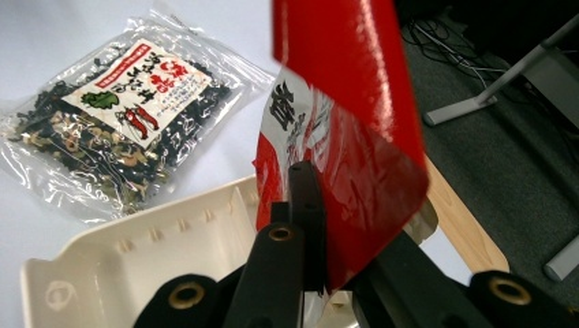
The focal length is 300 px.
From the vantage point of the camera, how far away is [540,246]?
1.247 metres

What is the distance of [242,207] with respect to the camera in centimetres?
27.6

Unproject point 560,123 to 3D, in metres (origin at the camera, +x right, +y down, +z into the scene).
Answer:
(1.504, -0.223, 1.634)

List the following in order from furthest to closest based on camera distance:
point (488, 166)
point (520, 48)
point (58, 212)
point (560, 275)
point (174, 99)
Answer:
point (520, 48) > point (488, 166) > point (560, 275) > point (174, 99) > point (58, 212)

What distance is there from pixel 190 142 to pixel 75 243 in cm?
13.8

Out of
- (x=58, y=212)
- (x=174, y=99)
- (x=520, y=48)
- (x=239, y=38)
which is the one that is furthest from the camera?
(x=520, y=48)

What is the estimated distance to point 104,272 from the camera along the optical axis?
25.2 centimetres

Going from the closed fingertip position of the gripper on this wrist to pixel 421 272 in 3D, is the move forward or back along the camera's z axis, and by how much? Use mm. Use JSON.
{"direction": "back", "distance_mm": 54}

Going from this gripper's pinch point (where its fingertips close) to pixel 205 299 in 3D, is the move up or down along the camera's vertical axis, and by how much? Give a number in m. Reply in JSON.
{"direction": "down", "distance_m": 0.019}

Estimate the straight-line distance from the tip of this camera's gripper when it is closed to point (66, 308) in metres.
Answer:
0.199

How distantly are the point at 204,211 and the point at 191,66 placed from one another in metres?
0.185

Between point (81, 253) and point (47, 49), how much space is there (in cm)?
26.6

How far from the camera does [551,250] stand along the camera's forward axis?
124.9cm

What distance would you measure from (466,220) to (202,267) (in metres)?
0.345

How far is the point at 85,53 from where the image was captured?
0.357 m

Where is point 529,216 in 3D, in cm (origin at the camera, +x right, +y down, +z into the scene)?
(106.5, 23.3, 130.6)

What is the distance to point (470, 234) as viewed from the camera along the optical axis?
391 mm

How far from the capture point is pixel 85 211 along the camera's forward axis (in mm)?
270

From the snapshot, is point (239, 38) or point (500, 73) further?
point (500, 73)

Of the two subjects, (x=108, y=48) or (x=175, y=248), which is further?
(x=108, y=48)

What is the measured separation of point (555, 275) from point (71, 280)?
1577 mm

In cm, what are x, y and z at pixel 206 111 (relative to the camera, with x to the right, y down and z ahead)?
(-9.4, -6.0, 33.9)

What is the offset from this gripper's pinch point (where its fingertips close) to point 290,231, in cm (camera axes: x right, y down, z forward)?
(-0.9, 1.0, -4.0)

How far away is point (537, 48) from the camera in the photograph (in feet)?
4.033

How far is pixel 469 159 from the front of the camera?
1382 millimetres

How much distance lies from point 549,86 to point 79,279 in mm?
1734

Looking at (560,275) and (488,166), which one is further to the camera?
(488,166)
